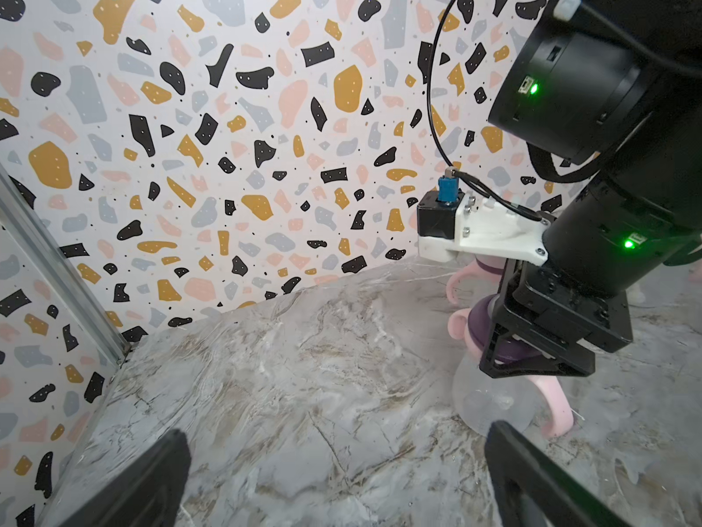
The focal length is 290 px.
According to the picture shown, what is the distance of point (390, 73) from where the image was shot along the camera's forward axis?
54.0 cm

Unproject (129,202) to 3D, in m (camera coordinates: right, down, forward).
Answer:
(-0.390, -0.100, 0.496)

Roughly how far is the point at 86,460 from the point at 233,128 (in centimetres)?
51.1

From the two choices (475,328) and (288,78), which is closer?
(475,328)

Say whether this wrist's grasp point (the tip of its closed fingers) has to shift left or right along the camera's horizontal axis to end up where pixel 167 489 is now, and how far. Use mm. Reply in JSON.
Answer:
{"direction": "left", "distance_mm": 46}

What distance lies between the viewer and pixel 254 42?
46.3cm

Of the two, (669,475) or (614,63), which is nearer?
(614,63)

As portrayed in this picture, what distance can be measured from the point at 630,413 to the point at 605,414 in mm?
24

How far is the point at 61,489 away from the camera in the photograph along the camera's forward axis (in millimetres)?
341

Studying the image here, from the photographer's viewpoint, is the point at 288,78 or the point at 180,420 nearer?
the point at 180,420

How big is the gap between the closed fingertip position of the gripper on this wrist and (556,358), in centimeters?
18.0

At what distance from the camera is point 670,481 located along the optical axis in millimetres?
278

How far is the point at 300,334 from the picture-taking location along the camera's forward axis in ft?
1.680

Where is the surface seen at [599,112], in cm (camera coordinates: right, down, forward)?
(12.1, -6.9, 15.5)

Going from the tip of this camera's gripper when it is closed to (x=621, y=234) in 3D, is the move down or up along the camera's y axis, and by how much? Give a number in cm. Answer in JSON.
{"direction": "up", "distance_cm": 6.9}

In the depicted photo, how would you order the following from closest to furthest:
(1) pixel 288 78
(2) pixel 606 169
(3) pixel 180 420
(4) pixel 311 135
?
(2) pixel 606 169
(3) pixel 180 420
(1) pixel 288 78
(4) pixel 311 135

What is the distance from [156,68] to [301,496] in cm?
58.0

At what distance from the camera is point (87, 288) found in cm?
52.8

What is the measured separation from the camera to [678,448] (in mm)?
299

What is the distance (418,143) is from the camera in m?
0.605

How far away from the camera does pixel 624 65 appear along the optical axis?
14.7 cm

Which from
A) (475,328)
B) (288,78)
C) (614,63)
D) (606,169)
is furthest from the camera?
(288,78)

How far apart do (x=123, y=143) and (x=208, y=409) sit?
1.367 ft

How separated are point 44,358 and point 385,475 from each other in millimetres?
551

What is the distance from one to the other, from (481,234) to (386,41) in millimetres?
443

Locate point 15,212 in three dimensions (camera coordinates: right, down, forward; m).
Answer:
(-0.528, -0.076, 0.431)

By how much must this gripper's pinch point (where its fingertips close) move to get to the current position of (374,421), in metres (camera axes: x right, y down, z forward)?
(0.035, 0.130, 0.266)
